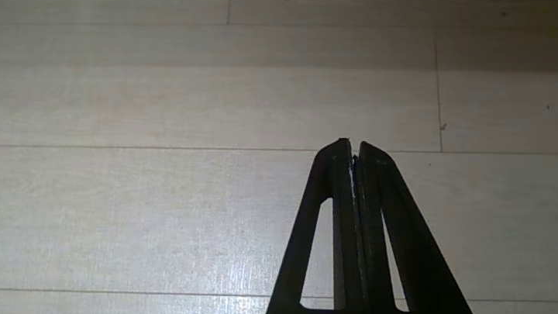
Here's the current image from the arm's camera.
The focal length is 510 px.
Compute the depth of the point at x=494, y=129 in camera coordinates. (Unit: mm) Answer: 684 millimetres
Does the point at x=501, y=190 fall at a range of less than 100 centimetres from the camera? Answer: yes
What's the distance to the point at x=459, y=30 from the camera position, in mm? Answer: 733 millimetres
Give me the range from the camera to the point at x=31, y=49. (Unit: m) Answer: 0.778 metres
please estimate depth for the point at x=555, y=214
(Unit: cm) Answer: 64.1 centimetres
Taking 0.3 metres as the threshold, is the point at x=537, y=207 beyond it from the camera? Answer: yes
